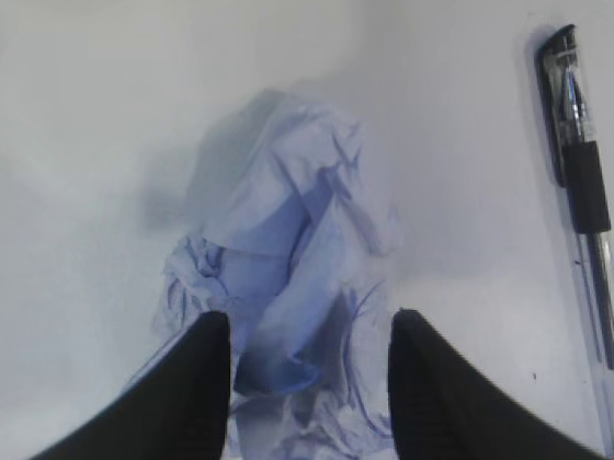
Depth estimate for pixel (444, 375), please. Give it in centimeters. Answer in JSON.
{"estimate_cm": 9.1}
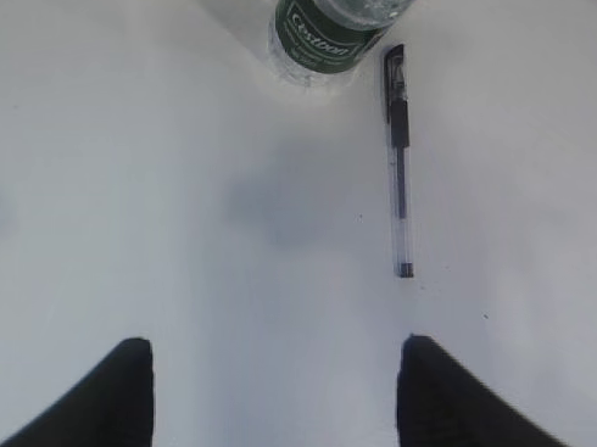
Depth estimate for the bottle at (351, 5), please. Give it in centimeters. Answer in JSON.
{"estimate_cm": 29.0}
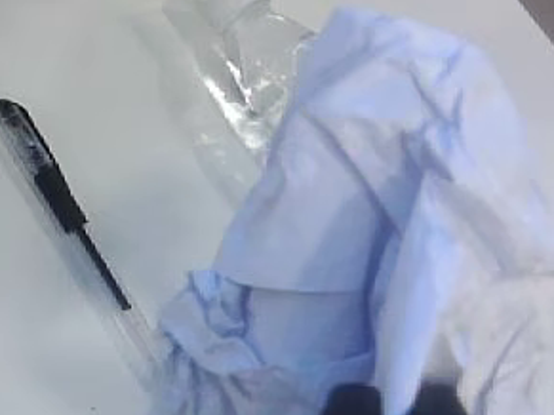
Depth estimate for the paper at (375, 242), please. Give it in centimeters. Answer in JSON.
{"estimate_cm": 13.8}
